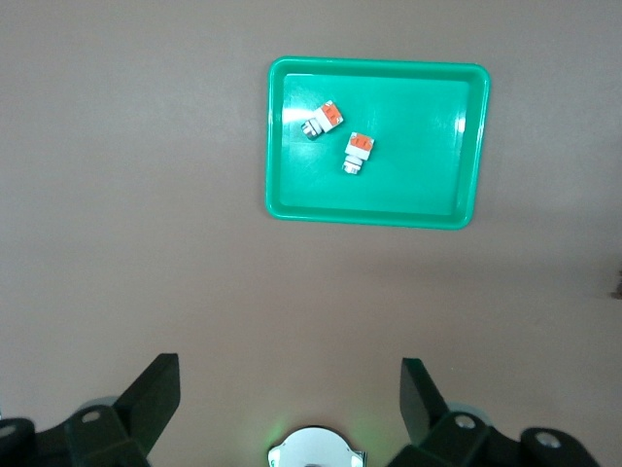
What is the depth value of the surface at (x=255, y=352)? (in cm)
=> About 71.3 centimeters
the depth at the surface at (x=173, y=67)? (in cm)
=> About 60.6 centimeters
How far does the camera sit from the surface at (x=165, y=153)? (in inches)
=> About 25.1 inches
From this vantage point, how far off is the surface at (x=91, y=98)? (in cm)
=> About 62.4 centimeters
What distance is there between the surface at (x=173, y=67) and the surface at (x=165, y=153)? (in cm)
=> About 13.8 centimeters
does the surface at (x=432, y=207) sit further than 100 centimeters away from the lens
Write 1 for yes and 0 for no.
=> 0
